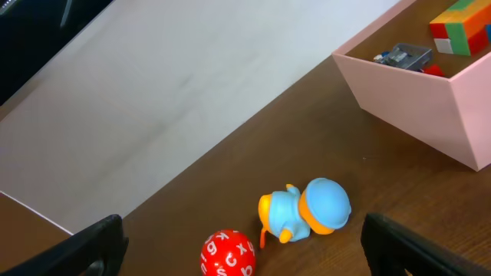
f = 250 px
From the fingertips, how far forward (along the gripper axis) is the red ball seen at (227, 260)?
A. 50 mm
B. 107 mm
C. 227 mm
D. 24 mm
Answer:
B. 107 mm
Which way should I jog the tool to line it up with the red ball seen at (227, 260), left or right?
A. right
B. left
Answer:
B. left
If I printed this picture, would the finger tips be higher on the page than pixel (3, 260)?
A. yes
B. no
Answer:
A. yes
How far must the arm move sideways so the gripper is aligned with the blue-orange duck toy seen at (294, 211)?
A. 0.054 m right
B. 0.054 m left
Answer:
A. 0.054 m right
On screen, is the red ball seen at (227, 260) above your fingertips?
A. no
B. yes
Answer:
A. no
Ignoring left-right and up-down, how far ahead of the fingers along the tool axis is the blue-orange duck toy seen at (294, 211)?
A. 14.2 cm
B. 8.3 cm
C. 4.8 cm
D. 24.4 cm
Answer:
A. 14.2 cm
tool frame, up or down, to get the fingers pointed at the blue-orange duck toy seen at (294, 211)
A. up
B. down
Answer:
B. down
